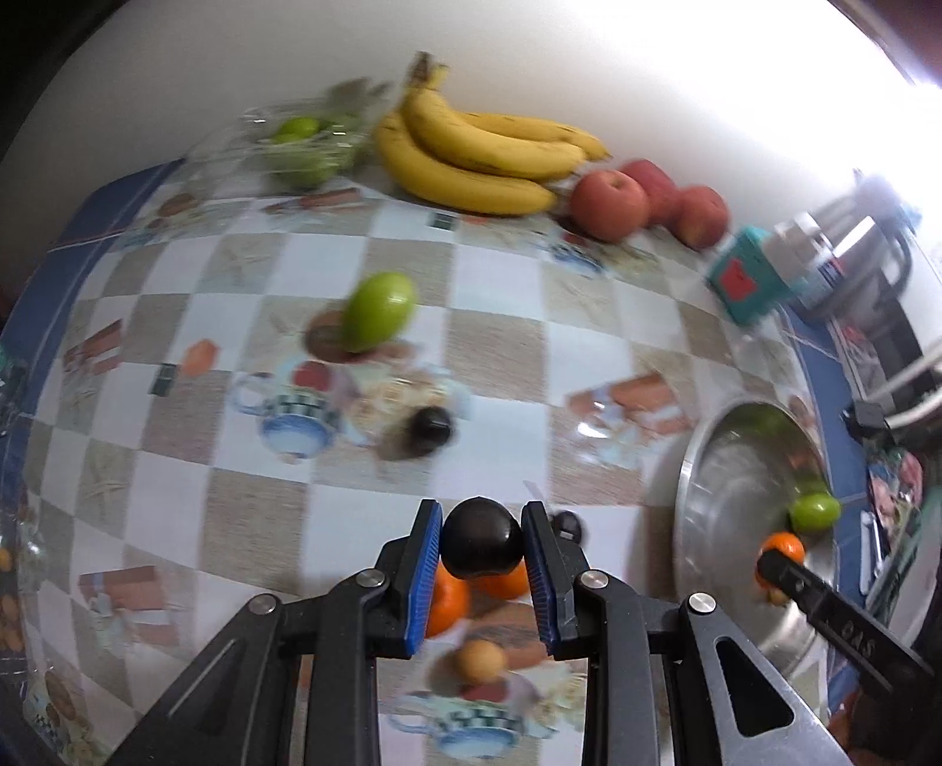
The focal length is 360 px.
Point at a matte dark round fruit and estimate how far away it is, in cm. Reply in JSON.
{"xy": [482, 541], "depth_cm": 11.0}
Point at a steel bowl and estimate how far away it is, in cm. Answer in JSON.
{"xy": [747, 461], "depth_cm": 24.0}
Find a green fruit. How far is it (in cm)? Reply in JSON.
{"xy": [381, 304], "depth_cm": 19.0}
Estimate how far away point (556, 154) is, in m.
0.245
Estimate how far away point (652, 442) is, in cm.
22.8
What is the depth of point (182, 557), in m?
0.145
